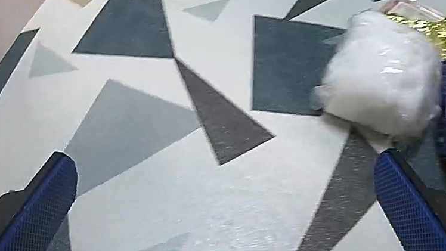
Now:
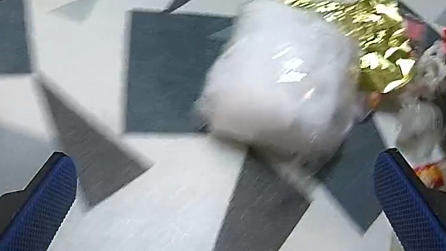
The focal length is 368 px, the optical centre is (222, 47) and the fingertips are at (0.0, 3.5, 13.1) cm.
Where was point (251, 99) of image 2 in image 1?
[357, 89]
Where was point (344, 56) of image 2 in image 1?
[431, 60]
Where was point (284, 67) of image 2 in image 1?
[385, 64]
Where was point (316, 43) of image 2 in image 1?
[410, 48]
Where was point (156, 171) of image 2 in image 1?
[276, 141]
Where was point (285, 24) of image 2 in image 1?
[385, 32]
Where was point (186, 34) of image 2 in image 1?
[301, 38]
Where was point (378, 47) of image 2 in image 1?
out of view
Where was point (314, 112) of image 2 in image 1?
[406, 101]
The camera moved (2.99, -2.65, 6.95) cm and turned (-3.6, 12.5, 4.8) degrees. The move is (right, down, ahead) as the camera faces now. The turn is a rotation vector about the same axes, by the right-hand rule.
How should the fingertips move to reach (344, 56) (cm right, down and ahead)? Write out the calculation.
Match in image 1: (431, 60)
Lens distortion: large, but it has little effect on this depth
Corrected for the turn = (431, 60) rotated by (3.6, -12.5, -4.8) degrees = (335, 24)
Shift in y = 24 - 56 = -32 px
Pixels from centre = 24 - 47 = -23 px
Depth = (focal length * move down - pixels from centre * move ahead) / shift = (368 * (-2.65) - (-23) * 6.95) / (-32) = (-975.2 - (-159.85)) / (-32) = -815.35 / (-32) = 25.5 cm
Right of the camera: about 8.9 cm
Down from the camera: about 0.6 cm
Offset = (right, down, depth) - fingertips = (8.9, 0.6, 25.5) - (0.0, 3.5, 13.1) = (8.9, -2.9, 12.4) cm
Between the fingers? no
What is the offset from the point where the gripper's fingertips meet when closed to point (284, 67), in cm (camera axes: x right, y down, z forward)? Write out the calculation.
Match in image 1: (385, 64)
Lens distortion: large, but it has little effect on this depth
Corrected for the turn = (385, 64) rotated by (3.6, -12.5, -4.8) degrees = (296, 31)
Shift in y = 31 - 67 = -36 px
Pixels from centre = 31 - 47 = -16 px
Depth = (focal length * move down - pixels from centre * move ahead) / shift = (368 * (-2.65) - (-16) * 6.95) / (-36) = (-975.2 - (-111.2)) / (-36) = -864 / (-36) = 24.0 cm
Right of the camera = (x - centre x) * depth / focal length = (284 - 222) * 24.0 / 368 = 4.0 cm
Down from the camera = (y - centre y) * depth / focal length = (67 - 47) * 24.0 / 368 = 1.3 cm
Offset = (right, down, depth) - fingertips = (4.0, 1.3, 24.0) - (0.0, 3.5, 13.1) = (4.0, -2.2, 10.9) cm
Between the fingers? no
